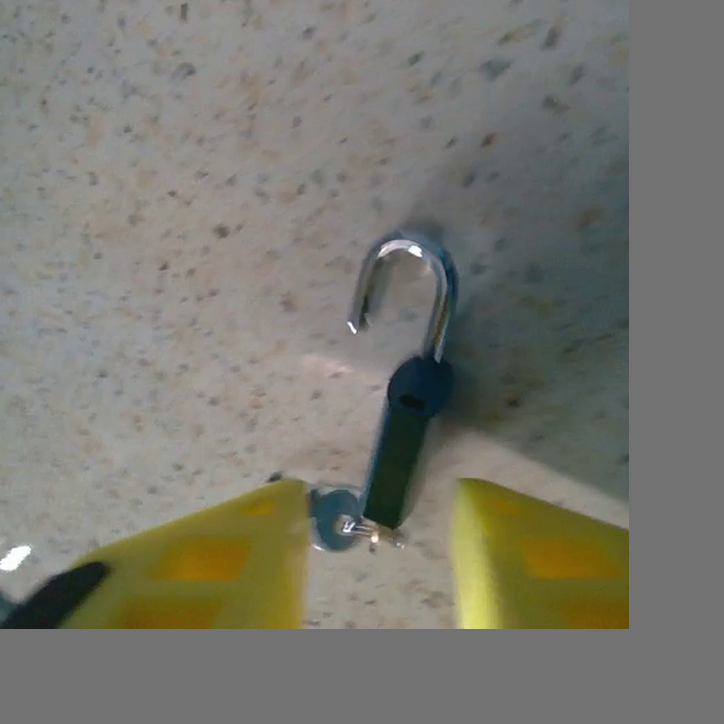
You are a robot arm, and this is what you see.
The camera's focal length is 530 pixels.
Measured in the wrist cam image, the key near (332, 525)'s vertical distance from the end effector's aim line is 3.3 cm down.
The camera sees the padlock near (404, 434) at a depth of 10.2 cm.
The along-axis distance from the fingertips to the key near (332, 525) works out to 2.5 cm.
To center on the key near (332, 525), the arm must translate left.
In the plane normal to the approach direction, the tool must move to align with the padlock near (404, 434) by 0.5 cm to the right and 0.6 cm up.
